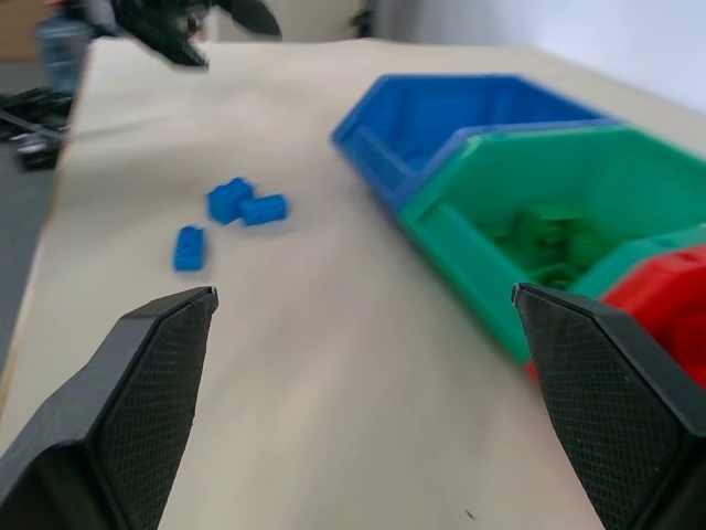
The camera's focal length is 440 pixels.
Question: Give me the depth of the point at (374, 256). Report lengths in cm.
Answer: Close to 27.6 cm.

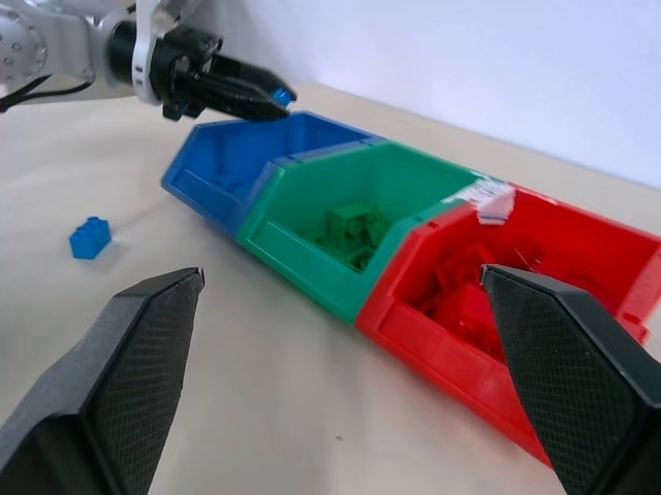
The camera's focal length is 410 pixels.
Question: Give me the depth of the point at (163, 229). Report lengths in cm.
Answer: Close to 35.1 cm.

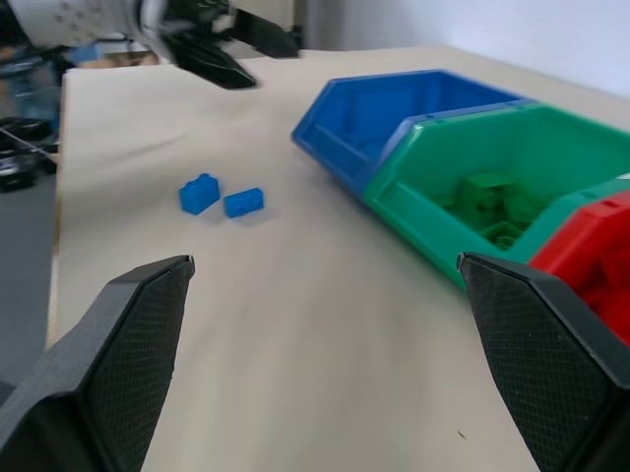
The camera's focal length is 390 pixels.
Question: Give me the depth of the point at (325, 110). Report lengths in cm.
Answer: Close to 35.3 cm.

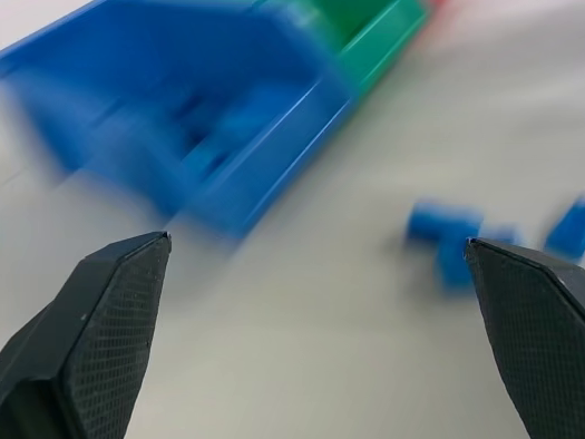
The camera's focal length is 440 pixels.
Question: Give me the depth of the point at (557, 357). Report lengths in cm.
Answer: Close to 6.9 cm.

